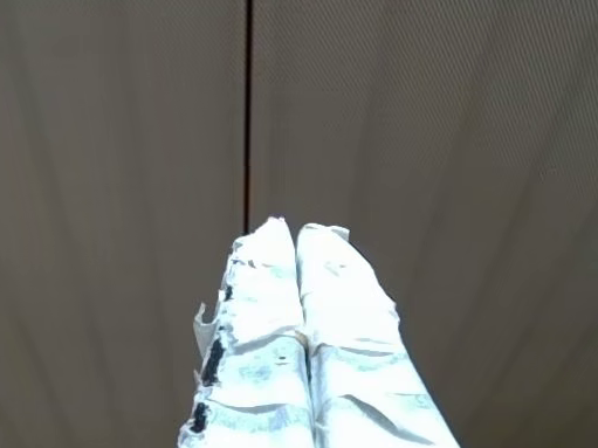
the spot at pixel column 452, row 249 camera distance: 17.7 inches.
distance camera to the spot at pixel column 148, row 343: 19.6 inches.
proximity winner the spot at pixel column 84, row 426 vs the spot at pixel column 446, row 180: The spot at pixel column 446, row 180.
